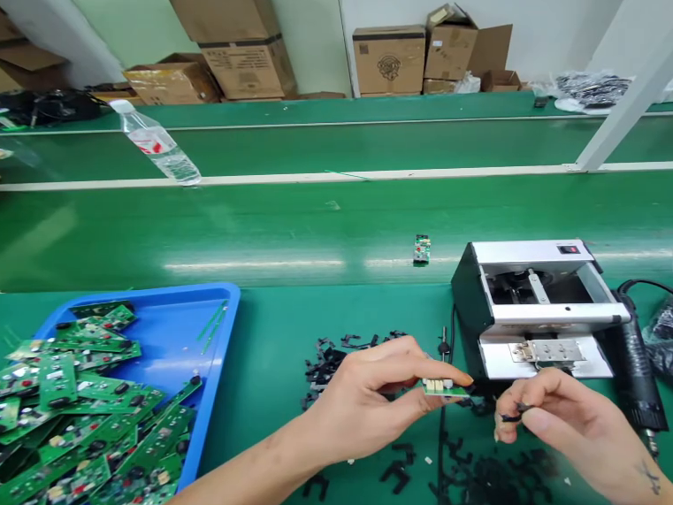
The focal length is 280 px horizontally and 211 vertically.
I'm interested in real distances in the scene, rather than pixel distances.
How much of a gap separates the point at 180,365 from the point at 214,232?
1.152 feet

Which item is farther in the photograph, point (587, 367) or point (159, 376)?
point (159, 376)

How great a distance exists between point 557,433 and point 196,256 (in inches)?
24.27

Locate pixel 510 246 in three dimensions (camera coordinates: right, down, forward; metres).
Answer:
(0.193, -0.010, 0.282)

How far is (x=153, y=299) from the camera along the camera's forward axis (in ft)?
1.609

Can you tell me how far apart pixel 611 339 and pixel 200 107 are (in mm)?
1639

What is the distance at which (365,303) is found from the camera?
0.428 meters

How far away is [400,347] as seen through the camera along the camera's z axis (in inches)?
8.58

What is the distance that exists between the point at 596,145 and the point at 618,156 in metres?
0.700

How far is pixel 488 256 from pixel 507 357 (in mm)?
144

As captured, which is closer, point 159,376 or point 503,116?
point 159,376

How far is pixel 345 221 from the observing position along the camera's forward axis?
59.4 centimetres

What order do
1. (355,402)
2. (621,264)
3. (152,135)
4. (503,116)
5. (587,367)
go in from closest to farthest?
(355,402) → (587,367) → (621,264) → (152,135) → (503,116)

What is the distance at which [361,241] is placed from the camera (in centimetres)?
53.8

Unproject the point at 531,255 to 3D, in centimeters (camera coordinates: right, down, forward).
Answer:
(21.1, 0.4, 27.1)

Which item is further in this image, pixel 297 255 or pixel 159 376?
pixel 297 255

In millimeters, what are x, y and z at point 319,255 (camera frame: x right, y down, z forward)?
(-28, 7, 532)

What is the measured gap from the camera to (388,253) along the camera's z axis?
0.499 metres

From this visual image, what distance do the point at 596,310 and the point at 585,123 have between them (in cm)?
111.3

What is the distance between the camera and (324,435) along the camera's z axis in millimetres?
192

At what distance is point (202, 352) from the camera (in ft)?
1.357

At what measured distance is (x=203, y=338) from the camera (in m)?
0.433

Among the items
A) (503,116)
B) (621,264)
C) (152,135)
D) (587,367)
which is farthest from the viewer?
(503,116)
